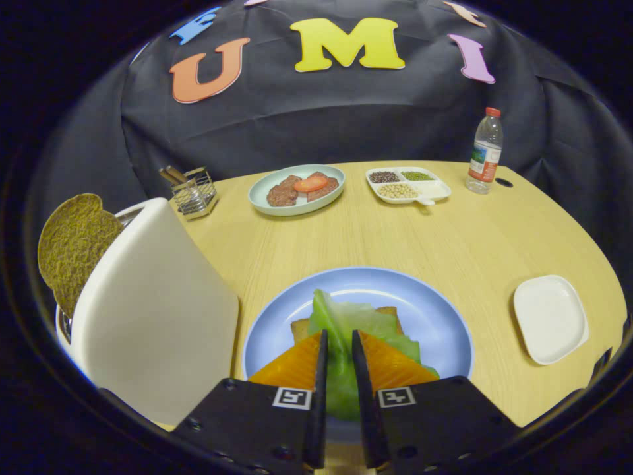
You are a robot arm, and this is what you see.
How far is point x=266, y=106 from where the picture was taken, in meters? 0.540 m.
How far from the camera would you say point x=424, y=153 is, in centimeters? 63.9 cm.
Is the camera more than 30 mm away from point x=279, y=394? Yes.
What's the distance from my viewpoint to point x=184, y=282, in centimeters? 13.3 cm.
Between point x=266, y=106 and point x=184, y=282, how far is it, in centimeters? 66.0 cm.
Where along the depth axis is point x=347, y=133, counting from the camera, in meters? 0.608 m.
